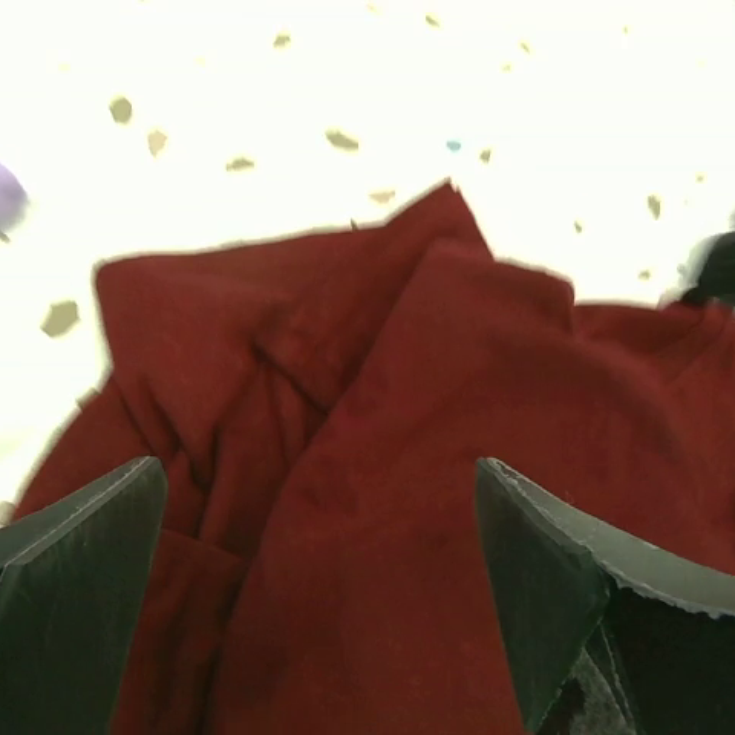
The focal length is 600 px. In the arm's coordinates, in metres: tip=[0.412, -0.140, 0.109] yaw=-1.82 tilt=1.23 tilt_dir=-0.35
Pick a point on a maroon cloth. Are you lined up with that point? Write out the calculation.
Maroon cloth: pixel (317, 383)
Going straight down, the gripper lands at: (268, 510)
Offset right in the image ≈ 0.019 m
Offset up in the image ≈ 0.053 m
Image right, in the arm's axes = (cos(yaw), sin(yaw)) = (cos(-1.82), sin(-1.82)) = (-0.247, -0.969)
Image up, in the arm's axes = (-sin(yaw), cos(yaw)) = (0.969, -0.247)
Move = offset right × image right + offset up × image up = 0.019 × (-0.247, -0.969) + 0.053 × (0.969, -0.247) = (0.047, -0.032) m
Target = tip + move = (0.412, -0.140) + (0.047, -0.032) = (0.459, -0.172) m
Distance to move = √(0.047² + (-0.032)²) = 0.057 m
Lined up (within 0.02 m)? 0.057 ≥ 0.02, so no
